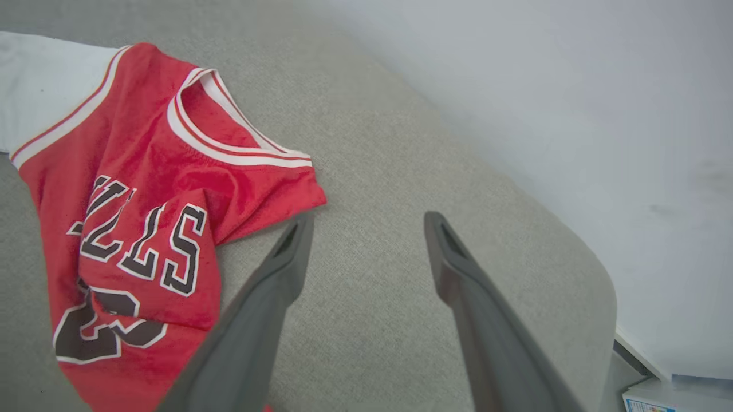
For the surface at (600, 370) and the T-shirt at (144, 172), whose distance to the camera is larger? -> the surface at (600, 370)
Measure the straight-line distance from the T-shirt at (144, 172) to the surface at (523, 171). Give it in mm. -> 612 mm
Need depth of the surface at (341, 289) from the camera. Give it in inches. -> 10.3 in
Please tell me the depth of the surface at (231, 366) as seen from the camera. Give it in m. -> 0.059 m
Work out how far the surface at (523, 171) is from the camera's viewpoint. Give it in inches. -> 22.3 in
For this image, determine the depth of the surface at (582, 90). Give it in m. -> 0.411 m
